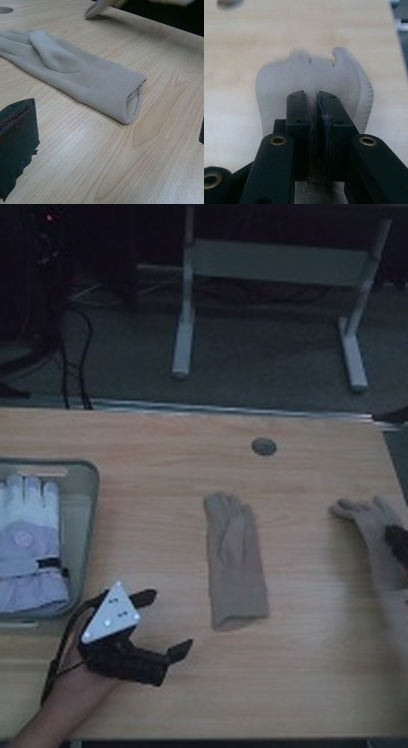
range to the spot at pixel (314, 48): 26.5 centimetres
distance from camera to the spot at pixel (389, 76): 23.7 centimetres
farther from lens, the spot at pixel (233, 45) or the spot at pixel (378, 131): the spot at pixel (233, 45)
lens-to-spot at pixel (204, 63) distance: 25.8 centimetres
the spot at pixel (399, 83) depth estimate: 23.1 centimetres
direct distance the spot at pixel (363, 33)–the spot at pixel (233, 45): 17.6 centimetres
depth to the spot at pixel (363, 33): 27.6 centimetres
